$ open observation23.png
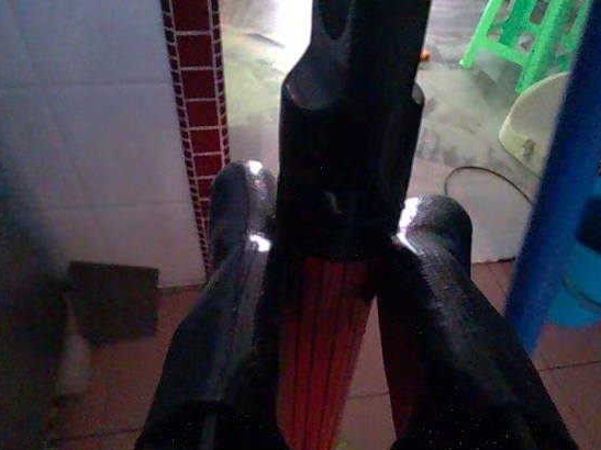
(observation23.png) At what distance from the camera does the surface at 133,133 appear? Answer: Approx. 67.8 cm
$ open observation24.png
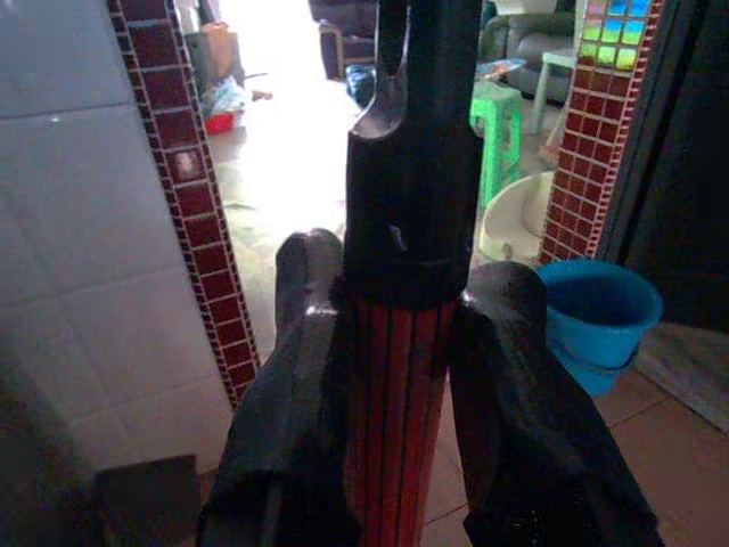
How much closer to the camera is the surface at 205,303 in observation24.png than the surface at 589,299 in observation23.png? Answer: 11.7 cm
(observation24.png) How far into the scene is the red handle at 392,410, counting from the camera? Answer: Approx. 9.3 cm
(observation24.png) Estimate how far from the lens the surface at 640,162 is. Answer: Approx. 108.6 cm
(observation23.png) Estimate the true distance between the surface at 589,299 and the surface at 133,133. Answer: Approx. 87.9 cm
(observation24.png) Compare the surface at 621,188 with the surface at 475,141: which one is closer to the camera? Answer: The surface at 475,141
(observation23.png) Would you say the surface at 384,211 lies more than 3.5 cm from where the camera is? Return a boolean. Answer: True
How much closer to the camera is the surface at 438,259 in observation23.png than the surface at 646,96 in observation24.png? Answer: 92.4 cm
